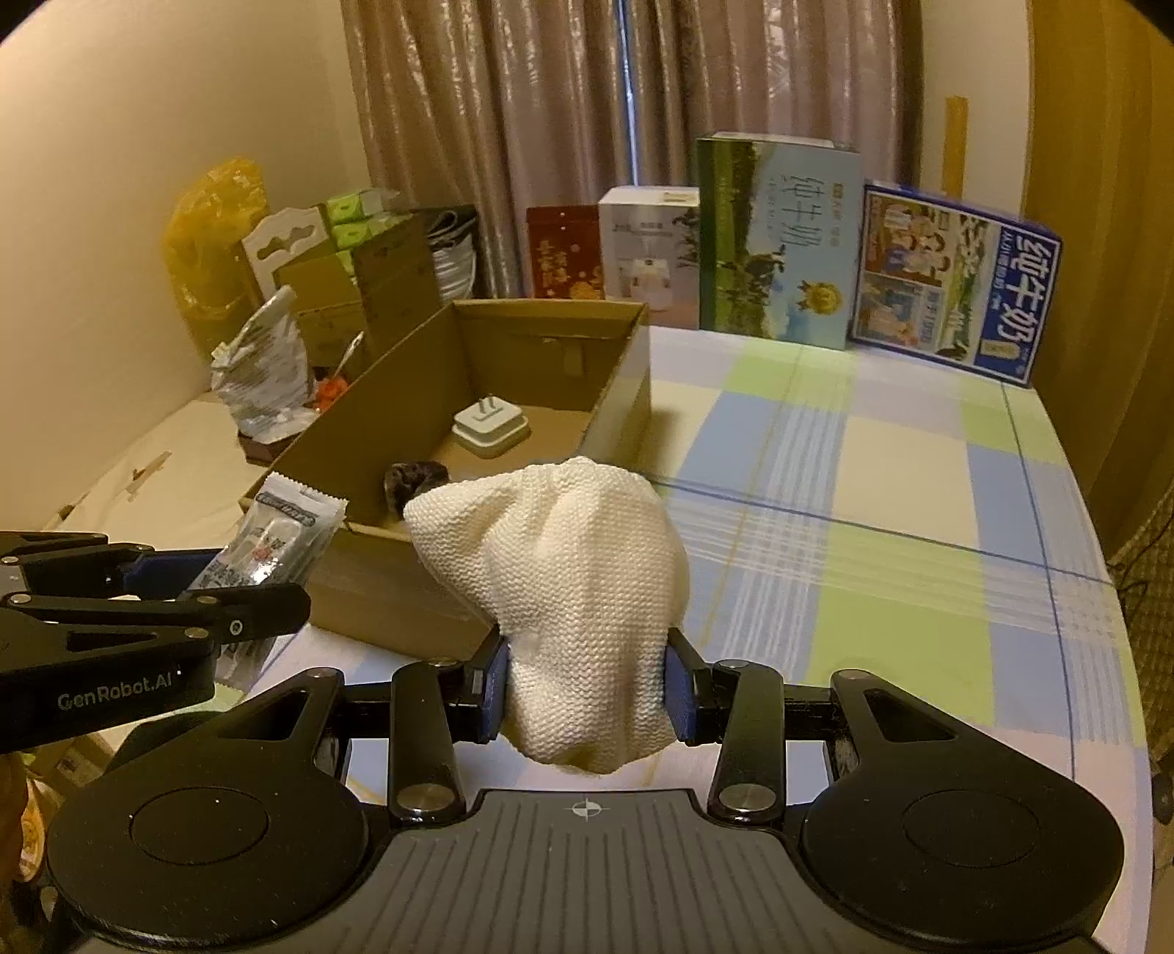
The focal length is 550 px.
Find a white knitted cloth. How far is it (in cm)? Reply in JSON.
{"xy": [572, 587], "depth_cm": 11.8}
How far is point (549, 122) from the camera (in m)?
1.40
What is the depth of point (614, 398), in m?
0.40
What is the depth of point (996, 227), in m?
0.47
